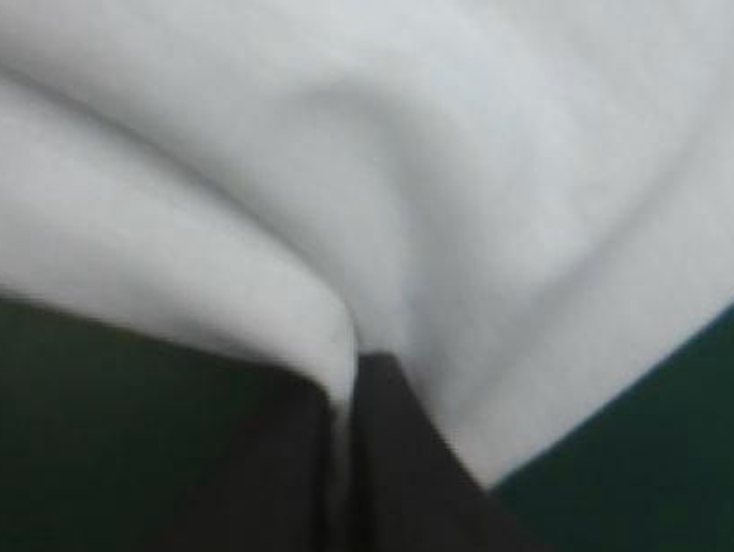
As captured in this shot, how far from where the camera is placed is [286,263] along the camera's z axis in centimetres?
10.2

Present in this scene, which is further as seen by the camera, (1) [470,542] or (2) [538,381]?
(2) [538,381]

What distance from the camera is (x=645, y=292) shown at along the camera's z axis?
0.109m

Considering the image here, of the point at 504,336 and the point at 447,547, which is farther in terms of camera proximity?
the point at 504,336

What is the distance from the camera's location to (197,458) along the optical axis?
10.9 centimetres

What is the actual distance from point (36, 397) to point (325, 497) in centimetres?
3.5

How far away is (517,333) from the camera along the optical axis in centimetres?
10.8

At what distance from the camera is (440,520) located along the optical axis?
0.080m

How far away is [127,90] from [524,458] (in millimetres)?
67

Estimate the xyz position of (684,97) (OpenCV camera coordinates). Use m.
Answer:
(0.037, -0.021, 0.102)

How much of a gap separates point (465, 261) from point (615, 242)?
0.060 ft

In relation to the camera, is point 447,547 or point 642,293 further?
point 642,293

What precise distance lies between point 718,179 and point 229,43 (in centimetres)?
6.0

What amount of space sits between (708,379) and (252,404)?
57mm

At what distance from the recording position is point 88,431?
0.105 metres

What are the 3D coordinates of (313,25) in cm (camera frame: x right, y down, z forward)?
(-0.6, -2.6, 9.1)

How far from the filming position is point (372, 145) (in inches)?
3.84

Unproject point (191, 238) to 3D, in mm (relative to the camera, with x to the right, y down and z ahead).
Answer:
(-19, -4, 97)

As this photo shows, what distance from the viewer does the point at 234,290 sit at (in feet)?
0.326

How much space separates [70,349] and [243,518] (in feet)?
0.108

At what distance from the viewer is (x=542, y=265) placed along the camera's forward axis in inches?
4.11
